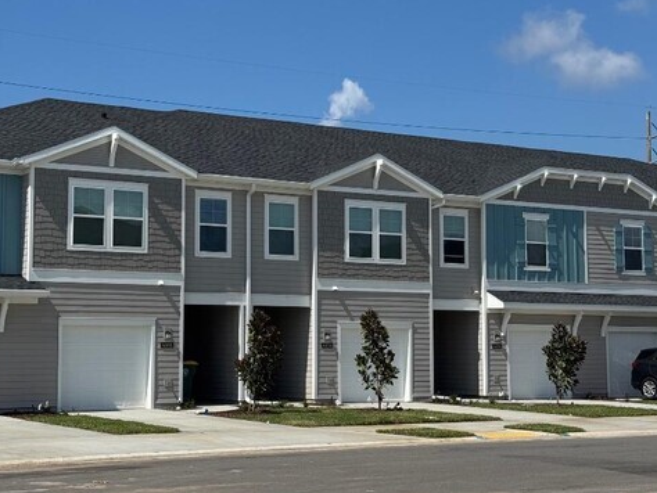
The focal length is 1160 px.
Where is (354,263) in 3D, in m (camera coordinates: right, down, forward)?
(0.71, 0.48, 32.32)

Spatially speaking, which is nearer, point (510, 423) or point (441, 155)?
point (510, 423)

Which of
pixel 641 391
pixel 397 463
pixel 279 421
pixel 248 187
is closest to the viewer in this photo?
pixel 397 463

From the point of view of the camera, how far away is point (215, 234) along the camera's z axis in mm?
30591

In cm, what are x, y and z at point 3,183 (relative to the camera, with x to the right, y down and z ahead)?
(-779, -151, 2749)

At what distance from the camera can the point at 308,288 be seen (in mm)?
31784

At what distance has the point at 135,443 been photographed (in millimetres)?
20843

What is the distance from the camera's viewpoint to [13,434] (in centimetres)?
2201

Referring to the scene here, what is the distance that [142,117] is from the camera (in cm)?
3364

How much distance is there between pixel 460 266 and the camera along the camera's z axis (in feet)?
115

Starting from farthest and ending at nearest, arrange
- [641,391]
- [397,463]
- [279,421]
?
[641,391] → [279,421] → [397,463]

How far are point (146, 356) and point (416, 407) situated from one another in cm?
750

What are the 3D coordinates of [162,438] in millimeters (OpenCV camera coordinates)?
(-3159, 3661, 22078)

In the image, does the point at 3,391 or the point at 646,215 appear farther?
the point at 646,215

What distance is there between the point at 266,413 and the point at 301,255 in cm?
575

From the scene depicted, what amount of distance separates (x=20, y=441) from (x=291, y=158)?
1451 cm

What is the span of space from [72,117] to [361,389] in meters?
11.0

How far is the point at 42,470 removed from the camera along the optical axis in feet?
55.7

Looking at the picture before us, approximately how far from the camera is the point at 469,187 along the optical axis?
35.5m

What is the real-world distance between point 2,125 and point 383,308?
11489mm

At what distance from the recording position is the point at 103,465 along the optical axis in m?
17.7

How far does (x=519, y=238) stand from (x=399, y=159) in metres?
4.49
